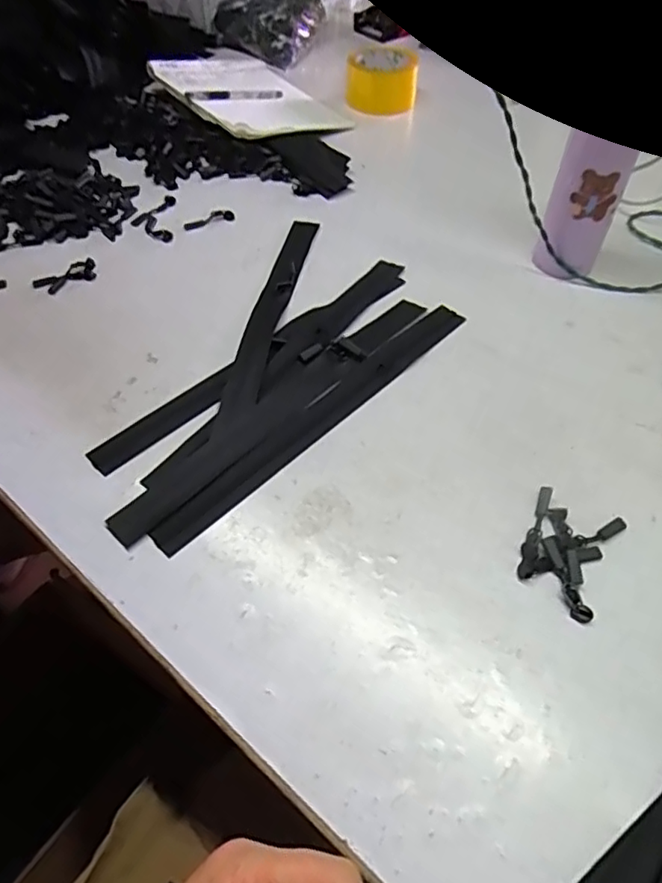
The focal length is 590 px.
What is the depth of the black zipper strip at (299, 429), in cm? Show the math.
Edges: (157, 547), (452, 310)
Actual span ≈ 32.7 cm
Span in the image = √((452 - 157)² + (547 - 310)²) = 378 px
Distance from the camera = focal length × actual span / span in the image = 590 × 32.7 / 378 = 51.0 cm
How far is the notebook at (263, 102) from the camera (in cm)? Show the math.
Edges: (148, 63), (353, 125)
Actual span ≈ 31.6 cm
Span in the image = √((353 - 148)² + (125 - 63)²) = 214 px
Distance from the camera = focal length × actual span / span in the image = 590 × 31.6 / 214 = 87.1 cm
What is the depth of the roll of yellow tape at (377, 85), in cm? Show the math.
Edges: (345, 81), (417, 81)
Actual span ≈ 10.7 cm
Span in the image = 417 - 345 = 72 px
Distance from the camera = focal length × actual span / span in the image = 590 × 10.7 / 72 = 87.7 cm
